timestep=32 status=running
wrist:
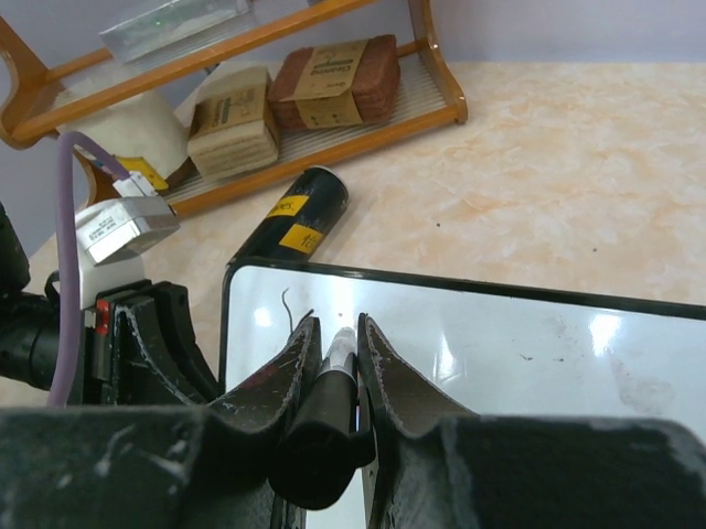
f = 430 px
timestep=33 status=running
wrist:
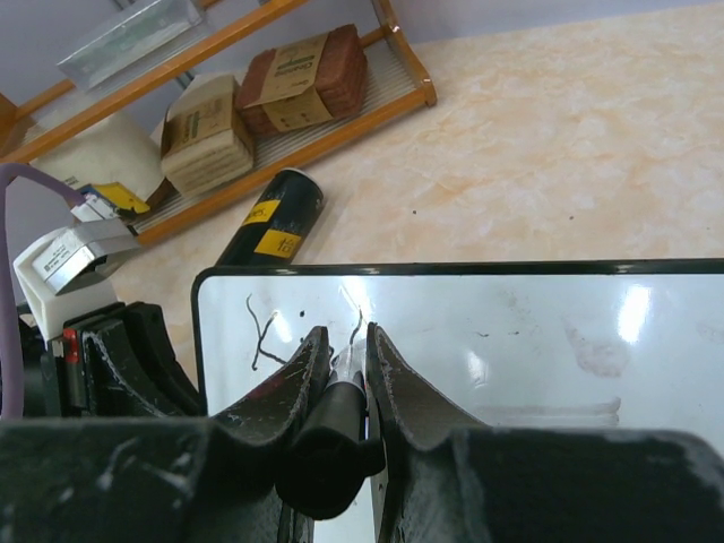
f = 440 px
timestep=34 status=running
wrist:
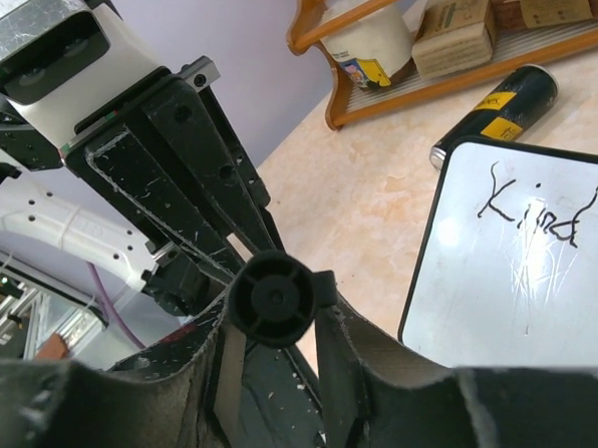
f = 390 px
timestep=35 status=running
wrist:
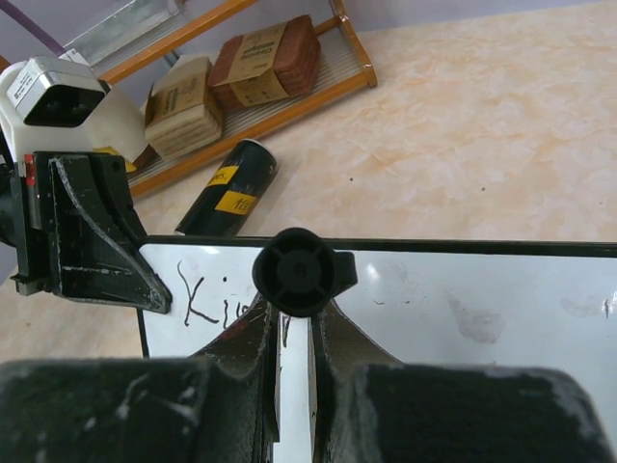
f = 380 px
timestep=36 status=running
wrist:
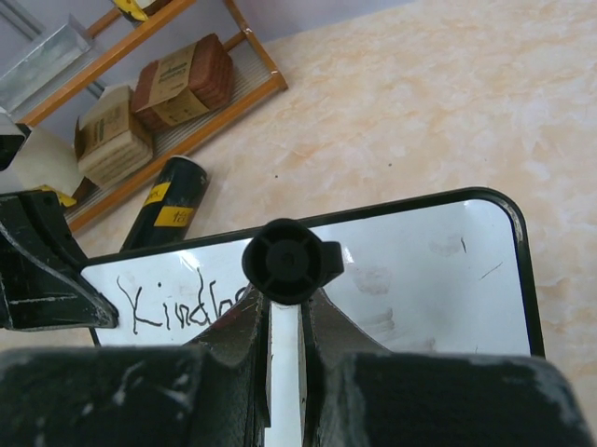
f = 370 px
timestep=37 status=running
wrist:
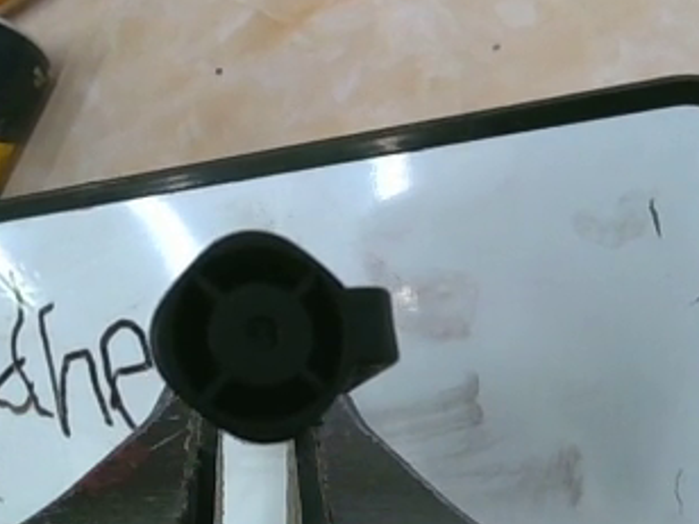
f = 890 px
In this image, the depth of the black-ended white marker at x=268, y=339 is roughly 0.08m.
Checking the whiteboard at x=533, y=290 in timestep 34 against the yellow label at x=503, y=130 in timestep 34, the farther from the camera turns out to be the yellow label.
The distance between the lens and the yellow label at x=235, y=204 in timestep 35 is 0.43m.
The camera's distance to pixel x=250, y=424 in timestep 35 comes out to 0.06m.
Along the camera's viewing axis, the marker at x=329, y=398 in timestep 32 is 0.08m out.
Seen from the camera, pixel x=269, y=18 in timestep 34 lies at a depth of 0.74m.
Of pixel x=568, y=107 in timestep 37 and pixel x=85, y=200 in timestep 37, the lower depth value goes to pixel x=568, y=107 in timestep 37.
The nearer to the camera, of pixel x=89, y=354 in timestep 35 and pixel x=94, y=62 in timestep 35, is pixel x=89, y=354 in timestep 35.
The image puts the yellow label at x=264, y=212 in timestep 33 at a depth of 0.43m.
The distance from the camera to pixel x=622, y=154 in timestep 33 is 0.38m.
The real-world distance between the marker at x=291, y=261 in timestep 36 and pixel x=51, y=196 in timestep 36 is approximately 0.29m.
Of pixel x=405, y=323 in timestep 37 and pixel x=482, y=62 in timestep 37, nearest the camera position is pixel x=405, y=323 in timestep 37.
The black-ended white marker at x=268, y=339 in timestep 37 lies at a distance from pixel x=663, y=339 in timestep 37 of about 0.12m.
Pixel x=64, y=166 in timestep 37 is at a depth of 0.45m.
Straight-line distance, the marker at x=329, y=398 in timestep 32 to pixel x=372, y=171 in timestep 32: 0.44m.
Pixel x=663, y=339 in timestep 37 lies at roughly 0.18m from the camera.
